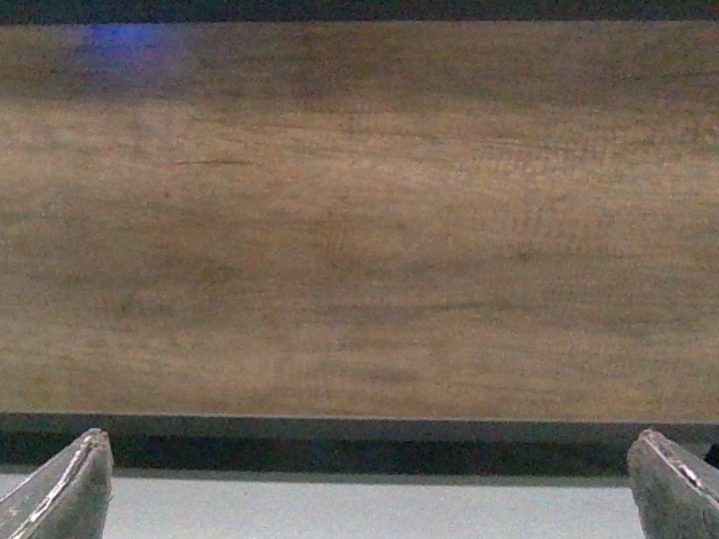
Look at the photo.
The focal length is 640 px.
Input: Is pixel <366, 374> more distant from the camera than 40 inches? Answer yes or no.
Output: No.
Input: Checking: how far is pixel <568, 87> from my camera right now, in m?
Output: 0.546 meters.
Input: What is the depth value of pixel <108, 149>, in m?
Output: 0.556 meters.
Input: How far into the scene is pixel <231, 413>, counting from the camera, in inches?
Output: 27.6 inches.
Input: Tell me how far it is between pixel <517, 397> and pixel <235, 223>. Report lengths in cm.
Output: 35.6 centimeters.
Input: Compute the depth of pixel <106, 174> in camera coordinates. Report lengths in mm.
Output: 565 millimeters.
